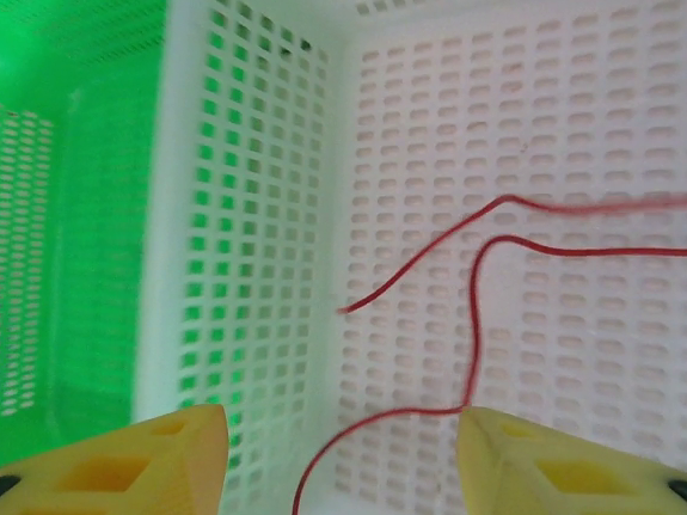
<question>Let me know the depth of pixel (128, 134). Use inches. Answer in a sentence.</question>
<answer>That's 14.1 inches.</answer>
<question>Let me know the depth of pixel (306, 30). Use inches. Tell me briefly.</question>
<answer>About 9.6 inches.</answer>
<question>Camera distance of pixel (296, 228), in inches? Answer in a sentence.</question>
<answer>The camera is 9.9 inches from pixel (296, 228).</answer>
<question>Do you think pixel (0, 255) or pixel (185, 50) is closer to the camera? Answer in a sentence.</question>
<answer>Pixel (185, 50) is in front.</answer>
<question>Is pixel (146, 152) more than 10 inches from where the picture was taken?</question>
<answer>Yes.</answer>
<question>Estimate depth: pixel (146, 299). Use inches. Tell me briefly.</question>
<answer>Estimated at 7.8 inches.</answer>
